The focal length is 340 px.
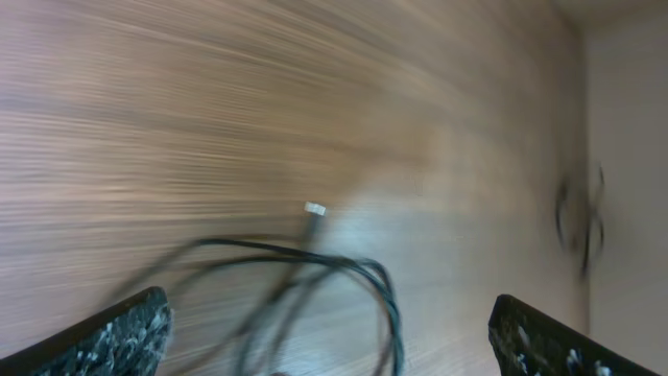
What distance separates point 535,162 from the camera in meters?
0.570

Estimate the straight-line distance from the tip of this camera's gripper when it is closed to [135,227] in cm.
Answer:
14.3

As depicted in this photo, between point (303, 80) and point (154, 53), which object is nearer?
point (154, 53)

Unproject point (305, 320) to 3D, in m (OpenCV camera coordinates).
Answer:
(-0.023, 0.100, 0.258)

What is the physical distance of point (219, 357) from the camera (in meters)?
0.215

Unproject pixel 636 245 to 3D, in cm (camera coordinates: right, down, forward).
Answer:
(64.9, 12.3, 72.1)

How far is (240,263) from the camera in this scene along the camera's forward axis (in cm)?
22.5

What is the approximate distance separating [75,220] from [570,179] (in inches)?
31.77

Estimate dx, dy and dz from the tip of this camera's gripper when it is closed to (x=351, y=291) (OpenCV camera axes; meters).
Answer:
(0.015, 0.054, 0.194)

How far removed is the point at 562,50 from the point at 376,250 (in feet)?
2.128

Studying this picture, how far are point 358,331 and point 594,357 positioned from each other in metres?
0.253

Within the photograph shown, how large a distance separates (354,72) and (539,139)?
442mm

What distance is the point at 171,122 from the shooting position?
0.199 metres

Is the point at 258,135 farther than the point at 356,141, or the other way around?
the point at 356,141

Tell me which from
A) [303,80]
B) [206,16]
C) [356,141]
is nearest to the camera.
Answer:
[206,16]

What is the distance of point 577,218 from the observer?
0.722 meters

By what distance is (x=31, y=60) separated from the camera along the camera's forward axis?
0.160 meters

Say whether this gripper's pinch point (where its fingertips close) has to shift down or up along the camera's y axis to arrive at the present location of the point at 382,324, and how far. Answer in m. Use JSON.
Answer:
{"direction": "down", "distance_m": 0.092}

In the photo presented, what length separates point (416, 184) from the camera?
352mm

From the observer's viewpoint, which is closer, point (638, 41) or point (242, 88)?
point (242, 88)

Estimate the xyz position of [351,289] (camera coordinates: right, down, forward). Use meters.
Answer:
(0.014, 0.086, 0.290)

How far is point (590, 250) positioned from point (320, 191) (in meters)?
0.801

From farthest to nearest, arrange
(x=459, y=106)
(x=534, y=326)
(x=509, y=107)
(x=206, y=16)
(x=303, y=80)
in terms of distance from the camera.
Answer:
(x=509, y=107) → (x=459, y=106) → (x=303, y=80) → (x=206, y=16) → (x=534, y=326)

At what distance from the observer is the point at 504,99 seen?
496 millimetres

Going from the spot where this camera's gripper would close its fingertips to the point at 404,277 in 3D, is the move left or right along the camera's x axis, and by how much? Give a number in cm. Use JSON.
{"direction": "right", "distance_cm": 7.0}

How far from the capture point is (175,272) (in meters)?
0.199

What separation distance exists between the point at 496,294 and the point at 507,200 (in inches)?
5.34
